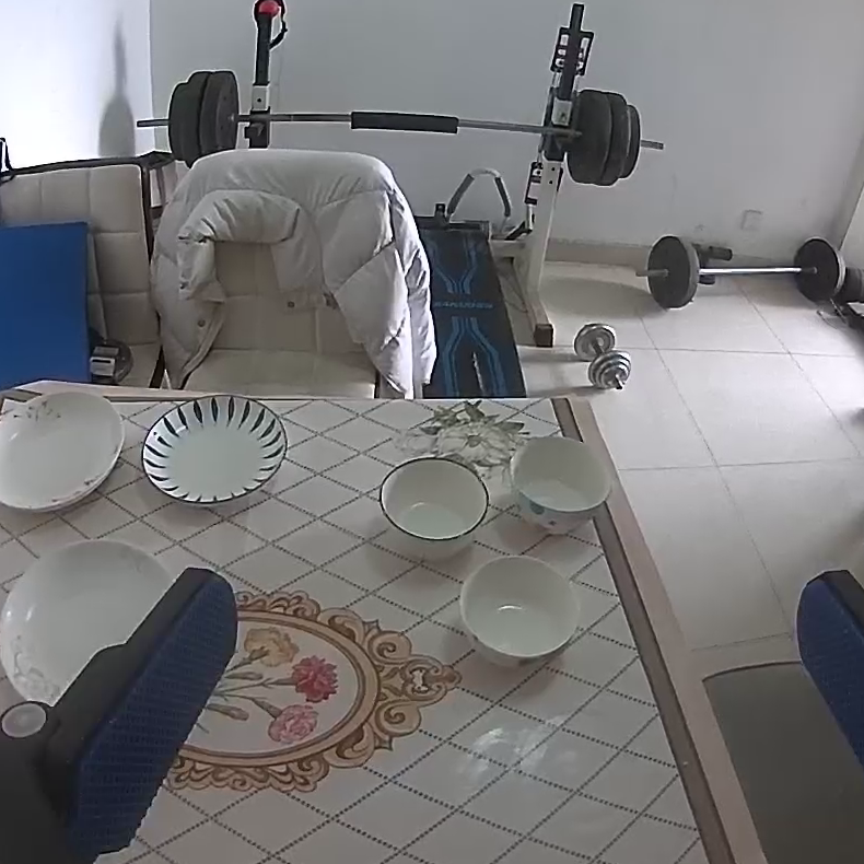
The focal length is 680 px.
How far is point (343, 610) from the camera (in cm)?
61.8
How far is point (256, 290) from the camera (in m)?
1.293
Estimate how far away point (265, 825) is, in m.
0.435
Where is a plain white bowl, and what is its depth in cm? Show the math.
Location: (518, 607)
Edge pixels: (460, 610), (580, 610)
Span in the image = 580 - 460 = 120 px
Physical span: about 11.9 cm
Distance from the camera = focal length * physical span / span in the image = 680 * 11.9 / 120 = 67.4 cm
